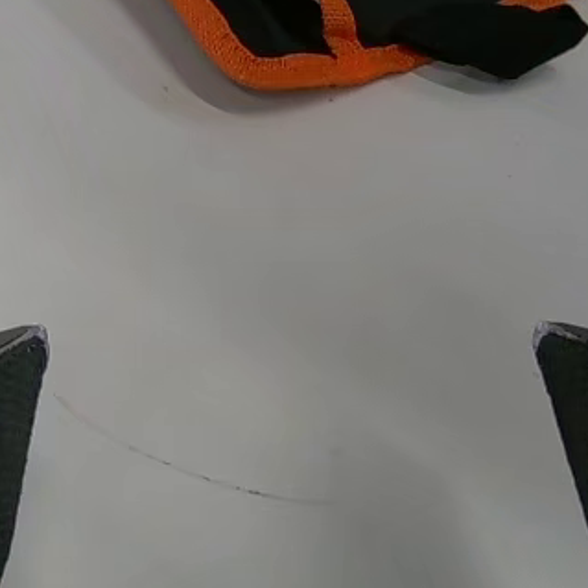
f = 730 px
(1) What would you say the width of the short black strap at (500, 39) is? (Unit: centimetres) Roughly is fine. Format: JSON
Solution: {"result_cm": 2}
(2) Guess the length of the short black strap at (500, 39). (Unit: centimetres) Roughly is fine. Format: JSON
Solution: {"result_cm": 5}
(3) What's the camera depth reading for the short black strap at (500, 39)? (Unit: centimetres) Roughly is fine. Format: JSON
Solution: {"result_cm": 21}
